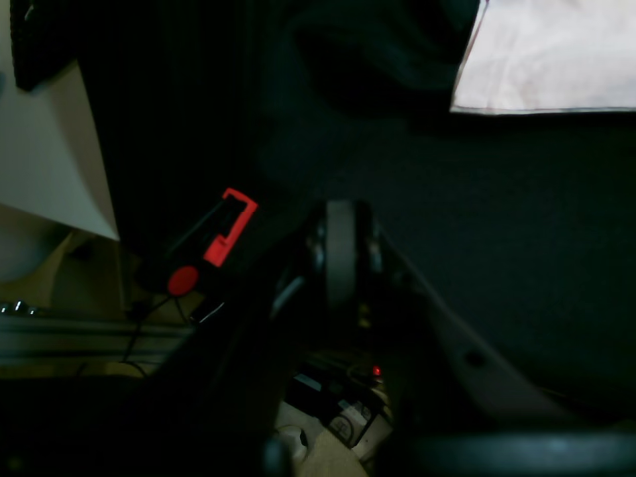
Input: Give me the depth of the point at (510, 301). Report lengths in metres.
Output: About 0.189 metres.
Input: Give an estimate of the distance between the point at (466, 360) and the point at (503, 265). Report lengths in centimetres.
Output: About 15.7 centimetres.
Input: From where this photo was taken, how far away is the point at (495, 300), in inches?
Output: About 7.6 inches.
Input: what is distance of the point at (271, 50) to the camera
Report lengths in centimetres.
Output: About 26.0 centimetres.
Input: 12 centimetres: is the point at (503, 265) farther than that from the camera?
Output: Yes.
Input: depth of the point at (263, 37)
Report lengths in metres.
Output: About 0.256 metres.
